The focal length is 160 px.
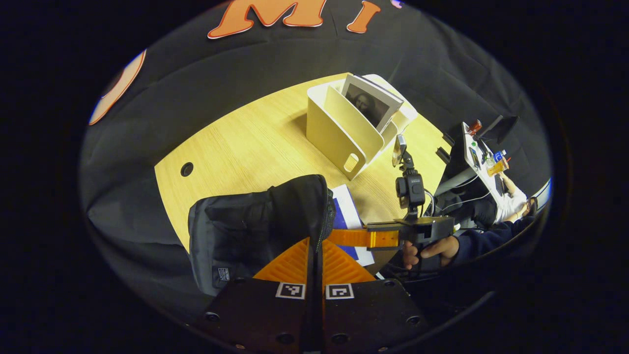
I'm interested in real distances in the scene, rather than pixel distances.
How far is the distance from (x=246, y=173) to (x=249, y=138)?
0.481 ft

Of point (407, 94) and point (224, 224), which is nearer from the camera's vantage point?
point (224, 224)

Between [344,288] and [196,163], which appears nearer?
[344,288]

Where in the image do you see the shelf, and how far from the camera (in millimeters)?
(339, 131), 338 millimeters

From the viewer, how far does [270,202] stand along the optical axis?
0.356 m

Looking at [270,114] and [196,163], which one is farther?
[270,114]

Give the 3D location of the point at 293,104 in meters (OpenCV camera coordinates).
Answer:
(-0.072, -0.346, 0.573)

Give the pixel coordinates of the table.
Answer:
[235, 147]

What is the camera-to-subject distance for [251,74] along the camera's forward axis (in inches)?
16.09

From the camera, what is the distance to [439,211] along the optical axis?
1.231 metres

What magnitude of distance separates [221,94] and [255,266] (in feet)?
1.980

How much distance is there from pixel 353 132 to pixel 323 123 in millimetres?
107

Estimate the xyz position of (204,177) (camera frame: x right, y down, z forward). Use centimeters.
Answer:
(-34.4, -0.7, 42.2)

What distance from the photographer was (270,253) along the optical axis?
0.300 m

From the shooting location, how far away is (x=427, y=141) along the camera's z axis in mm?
574

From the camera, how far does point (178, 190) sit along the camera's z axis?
15.60 inches

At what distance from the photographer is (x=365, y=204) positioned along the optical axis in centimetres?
42.8

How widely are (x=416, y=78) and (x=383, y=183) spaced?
3.386 ft

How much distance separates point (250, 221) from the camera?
1.086ft
